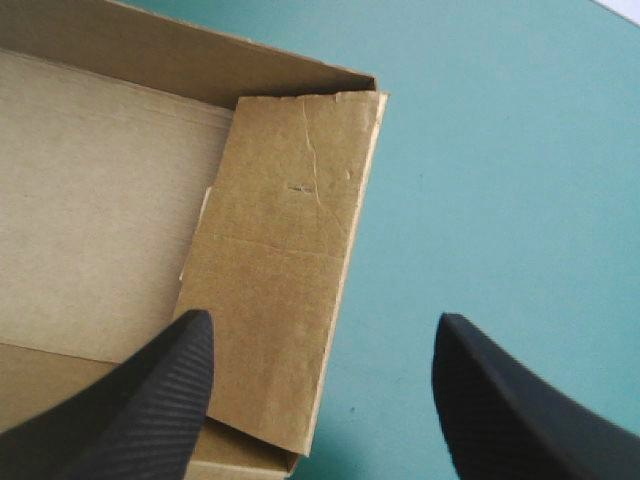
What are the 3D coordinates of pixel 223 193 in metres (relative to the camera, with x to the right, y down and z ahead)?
(-0.056, -0.014, 0.289)

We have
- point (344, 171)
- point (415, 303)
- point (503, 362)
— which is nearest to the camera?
point (503, 362)

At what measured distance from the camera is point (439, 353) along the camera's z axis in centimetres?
11.7

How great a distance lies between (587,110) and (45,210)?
40.4cm

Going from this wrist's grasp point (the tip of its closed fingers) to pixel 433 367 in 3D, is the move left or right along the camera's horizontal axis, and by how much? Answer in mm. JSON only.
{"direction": "right", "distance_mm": 27}

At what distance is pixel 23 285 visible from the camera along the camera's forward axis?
0.291 meters

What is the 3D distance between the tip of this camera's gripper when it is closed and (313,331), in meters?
0.104

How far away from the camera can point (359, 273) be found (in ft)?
1.133

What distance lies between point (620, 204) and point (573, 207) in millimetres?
43

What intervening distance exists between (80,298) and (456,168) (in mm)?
271

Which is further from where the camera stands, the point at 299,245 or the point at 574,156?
the point at 574,156

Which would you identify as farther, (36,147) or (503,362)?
(36,147)

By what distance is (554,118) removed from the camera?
15.63 inches

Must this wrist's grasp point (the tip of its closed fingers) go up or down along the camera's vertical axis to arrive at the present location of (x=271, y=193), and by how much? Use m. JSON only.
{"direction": "up", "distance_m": 0.045}

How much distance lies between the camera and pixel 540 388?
8.6 centimetres

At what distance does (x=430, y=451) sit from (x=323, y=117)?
23.4cm

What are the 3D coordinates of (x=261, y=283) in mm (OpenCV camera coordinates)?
(-29, 34, 251)

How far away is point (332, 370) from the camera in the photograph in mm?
330

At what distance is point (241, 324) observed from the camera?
250 millimetres

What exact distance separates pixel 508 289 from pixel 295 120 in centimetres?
20.8

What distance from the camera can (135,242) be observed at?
307mm

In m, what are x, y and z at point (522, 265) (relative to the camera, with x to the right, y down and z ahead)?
(0.152, 0.036, 0.370)

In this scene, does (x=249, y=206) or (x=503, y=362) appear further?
(x=249, y=206)

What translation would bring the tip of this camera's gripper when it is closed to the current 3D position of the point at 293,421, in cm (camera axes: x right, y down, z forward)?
(-1.2, 5.7, 9.3)

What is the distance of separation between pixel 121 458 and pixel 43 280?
262mm

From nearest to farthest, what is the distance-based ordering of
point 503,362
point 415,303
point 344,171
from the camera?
point 503,362
point 344,171
point 415,303

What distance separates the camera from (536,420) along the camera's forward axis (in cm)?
7.6
